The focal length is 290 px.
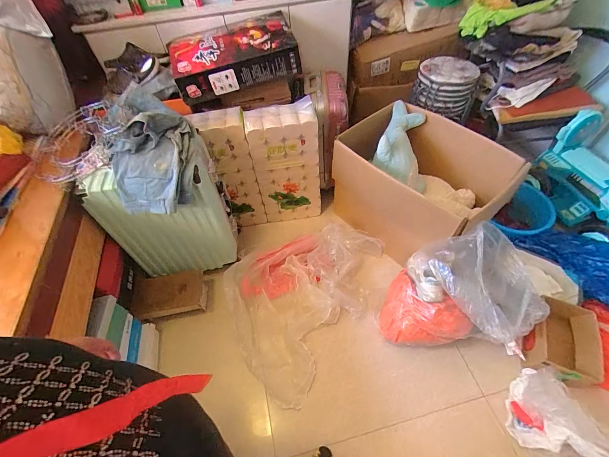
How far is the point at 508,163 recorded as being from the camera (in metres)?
1.35

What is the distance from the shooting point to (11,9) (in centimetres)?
92.3

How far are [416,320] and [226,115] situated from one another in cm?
111.0

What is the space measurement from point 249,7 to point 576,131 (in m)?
1.60

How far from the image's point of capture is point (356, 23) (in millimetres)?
1454

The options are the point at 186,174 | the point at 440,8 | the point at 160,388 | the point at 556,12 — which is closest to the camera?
the point at 160,388

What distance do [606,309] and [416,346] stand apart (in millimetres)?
759

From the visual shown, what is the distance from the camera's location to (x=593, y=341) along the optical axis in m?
1.09

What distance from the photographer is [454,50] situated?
142.7cm

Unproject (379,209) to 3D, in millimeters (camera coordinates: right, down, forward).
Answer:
(391, -100, 1523)

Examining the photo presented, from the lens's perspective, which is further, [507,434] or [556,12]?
[556,12]

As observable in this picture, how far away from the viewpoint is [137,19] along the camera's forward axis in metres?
1.09

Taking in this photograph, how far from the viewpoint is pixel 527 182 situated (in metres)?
1.55

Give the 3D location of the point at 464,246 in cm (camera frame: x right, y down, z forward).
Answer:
(56.7, 6.5, 102.9)

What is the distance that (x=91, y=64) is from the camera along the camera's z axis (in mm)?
1273

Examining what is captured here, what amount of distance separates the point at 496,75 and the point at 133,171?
5.339 ft

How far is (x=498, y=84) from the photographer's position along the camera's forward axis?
133.1 centimetres

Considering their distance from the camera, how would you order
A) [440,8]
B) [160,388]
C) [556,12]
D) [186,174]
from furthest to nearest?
[440,8] > [556,12] > [186,174] > [160,388]

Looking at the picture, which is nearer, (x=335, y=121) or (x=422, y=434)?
(x=422, y=434)

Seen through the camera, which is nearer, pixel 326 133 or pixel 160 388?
pixel 160 388

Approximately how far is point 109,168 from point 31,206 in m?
0.24

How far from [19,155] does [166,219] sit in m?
0.47

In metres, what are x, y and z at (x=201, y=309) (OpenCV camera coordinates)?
(-0.475, 0.373, 1.336)
